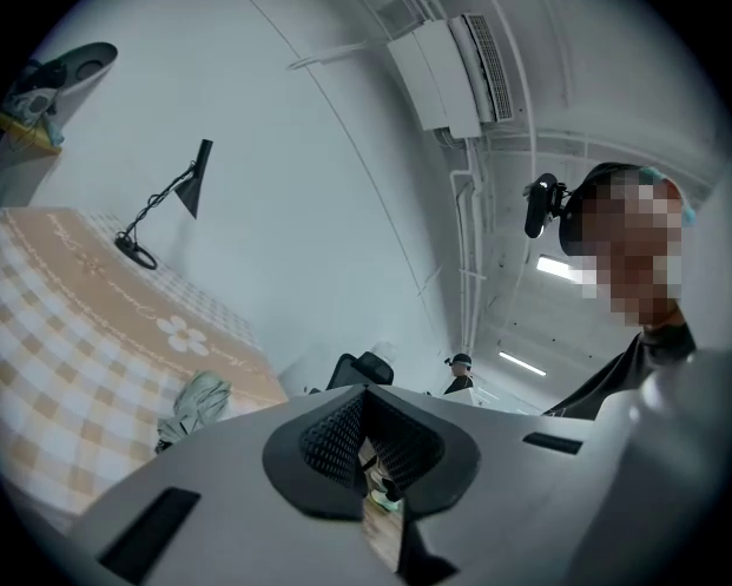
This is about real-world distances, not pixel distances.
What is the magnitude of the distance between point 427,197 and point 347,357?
167.9 cm

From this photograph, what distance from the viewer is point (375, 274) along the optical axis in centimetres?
152.2

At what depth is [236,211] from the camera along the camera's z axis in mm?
753

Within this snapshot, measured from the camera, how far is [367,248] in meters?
1.380

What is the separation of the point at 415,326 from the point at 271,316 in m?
1.728

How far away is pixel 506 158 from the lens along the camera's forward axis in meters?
1.268

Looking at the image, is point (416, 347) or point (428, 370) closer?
point (416, 347)

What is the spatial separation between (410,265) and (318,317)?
1.058 m

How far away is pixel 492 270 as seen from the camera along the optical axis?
2.157 metres

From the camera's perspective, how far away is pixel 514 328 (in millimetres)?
2883

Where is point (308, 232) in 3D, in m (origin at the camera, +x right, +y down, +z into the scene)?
(-0.360, -0.376, 1.049)

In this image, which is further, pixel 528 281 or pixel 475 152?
pixel 528 281

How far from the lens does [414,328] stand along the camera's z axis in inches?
87.89

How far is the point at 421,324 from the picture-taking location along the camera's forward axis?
231.8cm

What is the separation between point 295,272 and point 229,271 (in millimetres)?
389

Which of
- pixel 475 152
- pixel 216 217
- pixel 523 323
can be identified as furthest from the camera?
pixel 523 323

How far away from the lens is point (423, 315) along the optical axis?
7.474ft

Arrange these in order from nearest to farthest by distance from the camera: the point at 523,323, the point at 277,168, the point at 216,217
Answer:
the point at 216,217 < the point at 277,168 < the point at 523,323

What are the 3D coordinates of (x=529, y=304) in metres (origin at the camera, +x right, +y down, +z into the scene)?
(2.698, 0.194, 2.320)

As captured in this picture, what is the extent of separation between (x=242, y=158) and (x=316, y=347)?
133.3 cm

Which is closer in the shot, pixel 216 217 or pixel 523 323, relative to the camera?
pixel 216 217

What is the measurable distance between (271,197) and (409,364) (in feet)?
8.411

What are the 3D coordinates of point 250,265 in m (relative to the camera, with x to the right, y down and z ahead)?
(-0.646, -0.152, 0.886)
